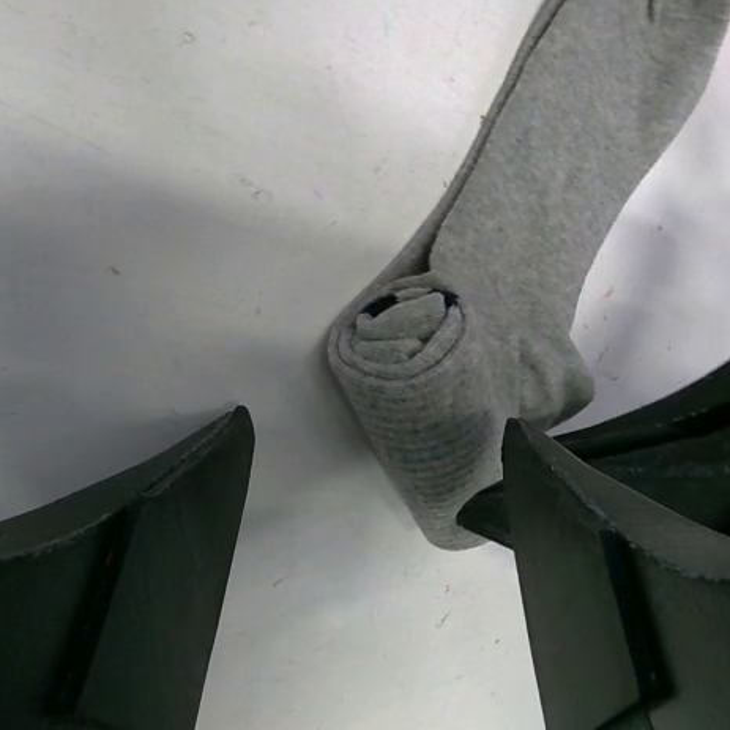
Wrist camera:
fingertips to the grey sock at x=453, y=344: 1.2 inches.
